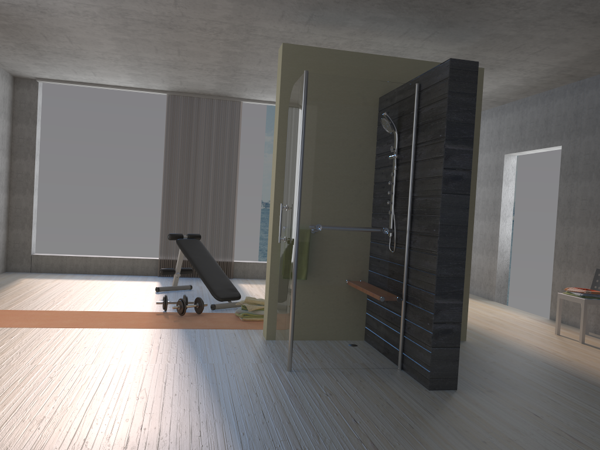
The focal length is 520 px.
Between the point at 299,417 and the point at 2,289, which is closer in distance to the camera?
the point at 299,417

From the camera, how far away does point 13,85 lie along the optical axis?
7.32 metres

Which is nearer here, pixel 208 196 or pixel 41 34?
pixel 41 34

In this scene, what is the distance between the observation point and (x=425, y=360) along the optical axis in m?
3.44

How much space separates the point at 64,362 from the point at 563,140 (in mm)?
5675

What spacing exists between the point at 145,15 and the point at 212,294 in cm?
285

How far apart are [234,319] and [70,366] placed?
1.94m

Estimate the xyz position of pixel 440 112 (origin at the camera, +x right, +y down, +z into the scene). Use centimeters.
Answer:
(92, -74, 340)

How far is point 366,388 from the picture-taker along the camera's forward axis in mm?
3341

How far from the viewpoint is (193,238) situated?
6.51 meters

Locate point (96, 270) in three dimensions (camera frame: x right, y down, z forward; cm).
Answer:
(-300, 67, 768)

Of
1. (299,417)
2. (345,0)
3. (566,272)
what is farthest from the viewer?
(566,272)

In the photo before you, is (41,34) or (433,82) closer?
(433,82)

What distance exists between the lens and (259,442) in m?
2.49

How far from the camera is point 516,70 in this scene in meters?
5.63

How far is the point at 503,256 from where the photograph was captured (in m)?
7.27

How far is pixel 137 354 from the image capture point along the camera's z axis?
12.5 feet

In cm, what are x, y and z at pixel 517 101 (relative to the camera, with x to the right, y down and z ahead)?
(293, -167, 698)

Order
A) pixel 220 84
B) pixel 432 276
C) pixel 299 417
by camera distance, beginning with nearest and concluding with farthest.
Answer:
pixel 299 417, pixel 432 276, pixel 220 84

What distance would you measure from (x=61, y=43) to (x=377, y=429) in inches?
201

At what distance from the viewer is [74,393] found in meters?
2.98

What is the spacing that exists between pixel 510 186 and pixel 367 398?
506 cm

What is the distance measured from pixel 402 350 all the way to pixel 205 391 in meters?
1.47
